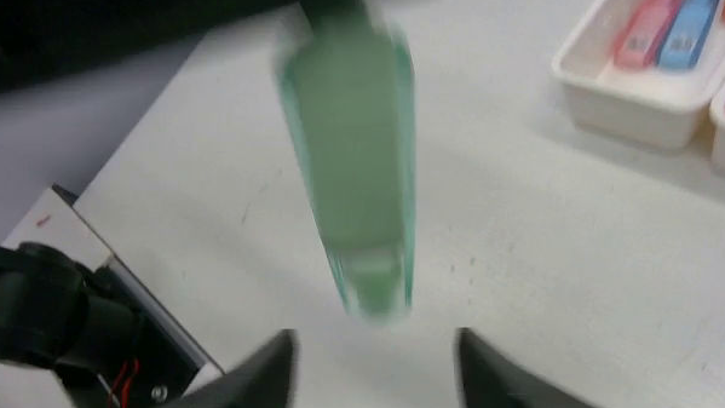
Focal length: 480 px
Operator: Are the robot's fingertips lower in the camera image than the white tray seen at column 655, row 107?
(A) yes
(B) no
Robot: (A) yes
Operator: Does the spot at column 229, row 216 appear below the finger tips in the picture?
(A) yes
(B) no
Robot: (B) no
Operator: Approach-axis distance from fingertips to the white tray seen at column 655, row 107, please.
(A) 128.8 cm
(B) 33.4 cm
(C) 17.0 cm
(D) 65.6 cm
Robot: (C) 17.0 cm
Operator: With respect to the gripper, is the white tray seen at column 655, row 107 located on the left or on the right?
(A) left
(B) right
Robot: (B) right
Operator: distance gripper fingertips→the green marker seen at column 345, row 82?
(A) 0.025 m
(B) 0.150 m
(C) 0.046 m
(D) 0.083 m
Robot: (D) 0.083 m
